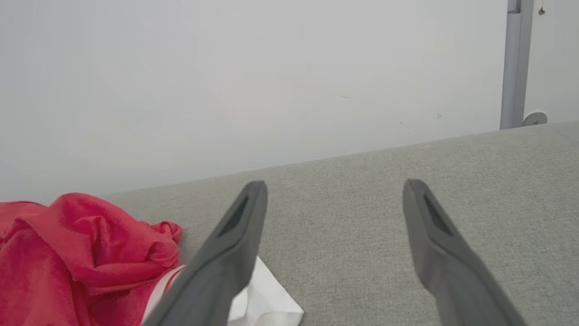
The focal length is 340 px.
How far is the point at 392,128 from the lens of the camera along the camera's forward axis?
0.556 meters

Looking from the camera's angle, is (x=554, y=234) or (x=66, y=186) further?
(x=66, y=186)

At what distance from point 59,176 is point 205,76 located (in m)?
0.361

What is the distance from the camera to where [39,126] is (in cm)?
60.6

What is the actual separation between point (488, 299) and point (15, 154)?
0.787m

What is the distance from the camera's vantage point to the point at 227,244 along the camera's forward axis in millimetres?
89

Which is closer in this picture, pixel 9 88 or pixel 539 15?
pixel 539 15

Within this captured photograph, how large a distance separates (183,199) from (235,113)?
186 mm

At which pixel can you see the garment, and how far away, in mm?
(62, 269), 259 mm

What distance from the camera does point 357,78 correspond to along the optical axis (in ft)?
1.678

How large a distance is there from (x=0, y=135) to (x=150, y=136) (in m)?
0.267

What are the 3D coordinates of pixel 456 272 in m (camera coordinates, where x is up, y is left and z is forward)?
(-0.024, -0.036, 0.072)

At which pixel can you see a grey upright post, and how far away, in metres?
[518,11], 0.480 metres

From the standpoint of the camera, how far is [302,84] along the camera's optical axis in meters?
0.525

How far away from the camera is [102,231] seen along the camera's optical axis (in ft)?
0.924

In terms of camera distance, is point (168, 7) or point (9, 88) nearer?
point (168, 7)

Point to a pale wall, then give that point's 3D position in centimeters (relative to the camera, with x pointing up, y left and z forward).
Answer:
(200, 24), at (20.0, 12.8, 48.4)

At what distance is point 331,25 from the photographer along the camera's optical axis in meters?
0.469

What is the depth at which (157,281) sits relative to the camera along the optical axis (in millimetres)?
280

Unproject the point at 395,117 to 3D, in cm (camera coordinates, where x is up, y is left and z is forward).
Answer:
(7.5, -17.7, 54.4)
